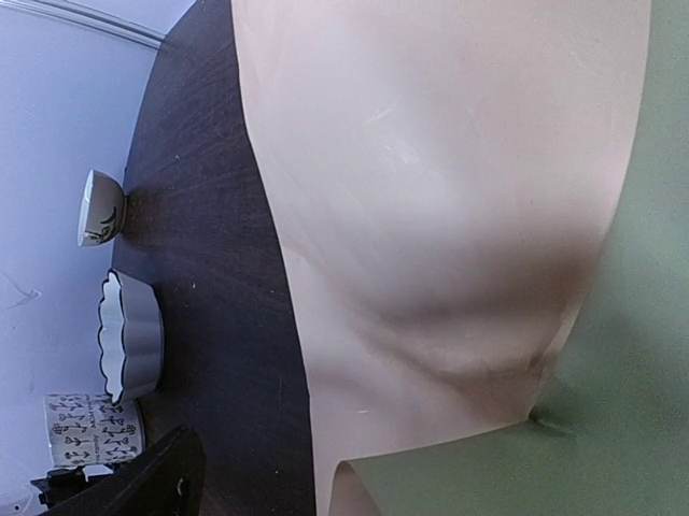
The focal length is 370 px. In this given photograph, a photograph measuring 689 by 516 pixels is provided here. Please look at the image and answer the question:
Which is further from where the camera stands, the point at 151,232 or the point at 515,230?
the point at 151,232

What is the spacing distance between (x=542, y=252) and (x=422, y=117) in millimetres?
74

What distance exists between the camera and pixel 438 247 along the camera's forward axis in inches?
5.12

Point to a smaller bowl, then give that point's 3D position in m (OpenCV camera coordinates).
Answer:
(102, 208), at (-0.344, -0.067, 0.427)

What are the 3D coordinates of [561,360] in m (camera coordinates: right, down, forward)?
(0.066, 0.033, 0.097)

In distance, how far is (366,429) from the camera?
0.477ft

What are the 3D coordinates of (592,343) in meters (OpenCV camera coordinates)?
(0.073, 0.026, 0.091)

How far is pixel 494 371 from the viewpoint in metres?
0.112

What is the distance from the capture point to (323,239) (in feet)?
0.573

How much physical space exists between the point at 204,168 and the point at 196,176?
0.62 inches

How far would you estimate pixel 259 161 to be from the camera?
8.80 inches

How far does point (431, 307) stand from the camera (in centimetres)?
13.0

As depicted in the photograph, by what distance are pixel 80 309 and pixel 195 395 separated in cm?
44.7

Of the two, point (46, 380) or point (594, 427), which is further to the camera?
point (46, 380)

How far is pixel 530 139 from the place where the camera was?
0.111m

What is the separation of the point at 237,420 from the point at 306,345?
0.090 meters

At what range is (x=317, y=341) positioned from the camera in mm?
171

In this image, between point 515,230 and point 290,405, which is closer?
point 515,230
